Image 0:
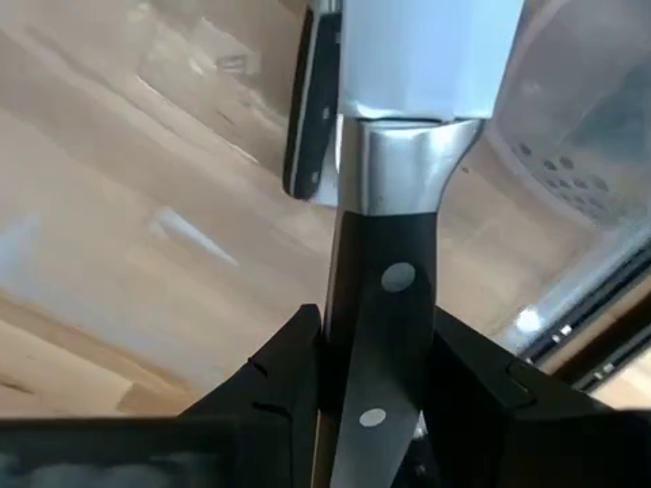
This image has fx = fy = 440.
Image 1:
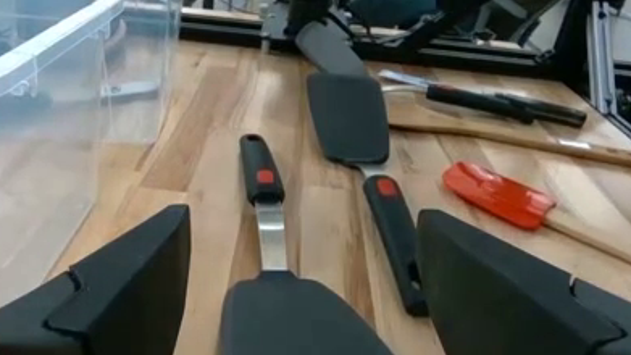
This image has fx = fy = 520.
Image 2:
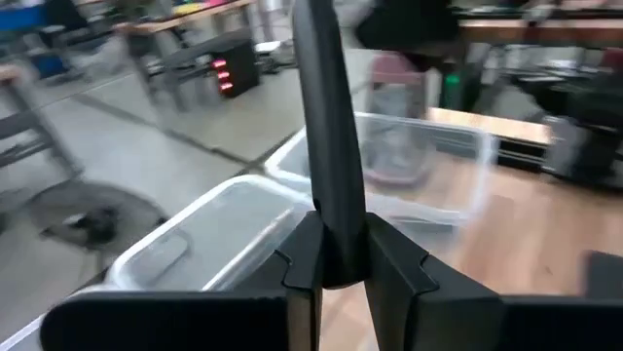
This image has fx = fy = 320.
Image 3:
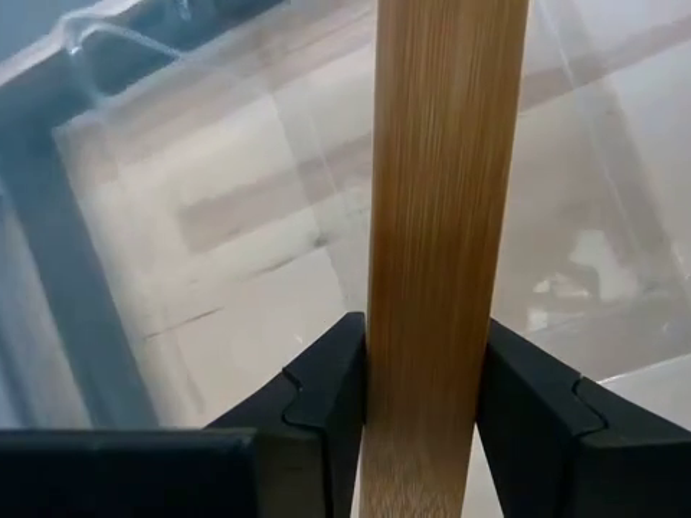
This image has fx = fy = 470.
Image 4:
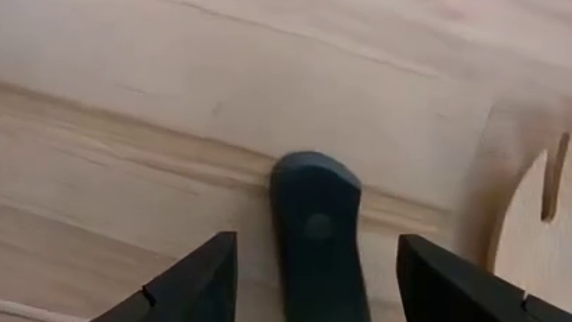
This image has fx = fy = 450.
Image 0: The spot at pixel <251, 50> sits 9.2 in from the camera.
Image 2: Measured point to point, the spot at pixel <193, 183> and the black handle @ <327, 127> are 87.6 in apart.
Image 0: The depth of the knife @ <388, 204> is 2.8 in.
